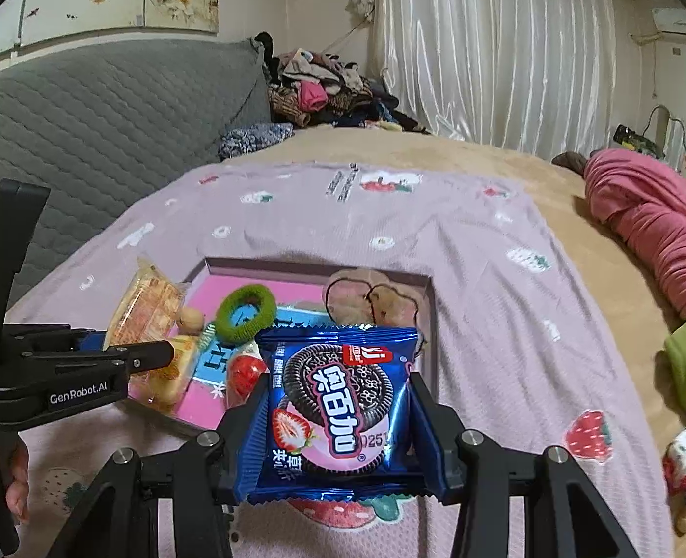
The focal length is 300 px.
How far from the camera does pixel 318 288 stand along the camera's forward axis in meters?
0.374

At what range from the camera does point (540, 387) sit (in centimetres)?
24.1

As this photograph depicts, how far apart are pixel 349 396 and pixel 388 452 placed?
23 millimetres

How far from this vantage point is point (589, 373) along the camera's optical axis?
0.241 meters

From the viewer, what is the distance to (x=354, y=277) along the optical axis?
302 millimetres

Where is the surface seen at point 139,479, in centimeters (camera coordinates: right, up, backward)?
(-5.4, -5.1, -5.2)

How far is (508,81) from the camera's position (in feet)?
5.777

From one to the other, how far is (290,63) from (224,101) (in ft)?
2.510

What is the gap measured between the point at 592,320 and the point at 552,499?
1.286ft

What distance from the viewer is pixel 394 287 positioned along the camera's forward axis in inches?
11.64

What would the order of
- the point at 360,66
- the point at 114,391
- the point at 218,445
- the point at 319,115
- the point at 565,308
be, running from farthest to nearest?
1. the point at 360,66
2. the point at 319,115
3. the point at 565,308
4. the point at 114,391
5. the point at 218,445

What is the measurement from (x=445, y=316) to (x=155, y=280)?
0.957 ft

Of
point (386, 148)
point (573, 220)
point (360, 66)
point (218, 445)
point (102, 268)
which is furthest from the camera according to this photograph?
point (360, 66)

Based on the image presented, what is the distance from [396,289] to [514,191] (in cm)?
58.9

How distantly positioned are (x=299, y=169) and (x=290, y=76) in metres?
1.225

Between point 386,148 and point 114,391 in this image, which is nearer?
point 114,391

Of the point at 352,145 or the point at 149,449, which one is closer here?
the point at 149,449

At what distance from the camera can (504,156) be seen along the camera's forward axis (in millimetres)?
1085

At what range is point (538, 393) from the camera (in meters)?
0.236

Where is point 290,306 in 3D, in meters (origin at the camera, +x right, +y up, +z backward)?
(-0.061, -0.031, -0.350)

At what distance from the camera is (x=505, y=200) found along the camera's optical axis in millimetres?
610

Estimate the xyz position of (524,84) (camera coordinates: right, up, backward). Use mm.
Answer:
(1457, 1614, -1743)

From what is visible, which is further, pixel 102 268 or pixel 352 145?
pixel 352 145
